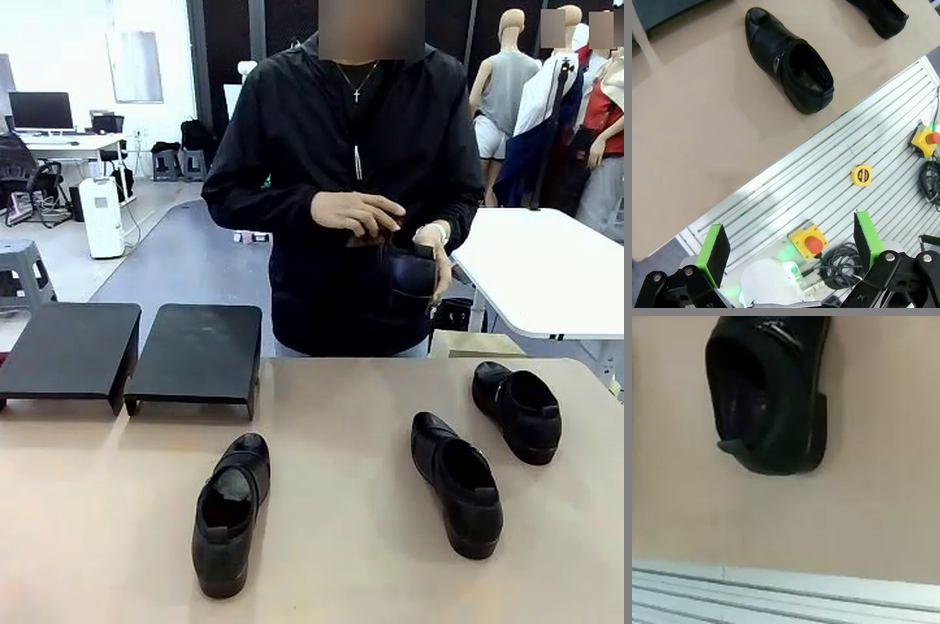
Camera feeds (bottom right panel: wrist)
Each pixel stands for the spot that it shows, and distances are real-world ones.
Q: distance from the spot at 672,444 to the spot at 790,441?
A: 22.8 centimetres
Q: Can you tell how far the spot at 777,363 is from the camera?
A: 44.8 centimetres
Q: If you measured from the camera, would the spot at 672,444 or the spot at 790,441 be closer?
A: The spot at 790,441
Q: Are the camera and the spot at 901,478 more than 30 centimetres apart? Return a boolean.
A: True
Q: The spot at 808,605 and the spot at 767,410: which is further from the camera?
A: The spot at 808,605
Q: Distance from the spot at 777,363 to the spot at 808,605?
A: 33.9 centimetres
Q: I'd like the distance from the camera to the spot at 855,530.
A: 47.9 centimetres
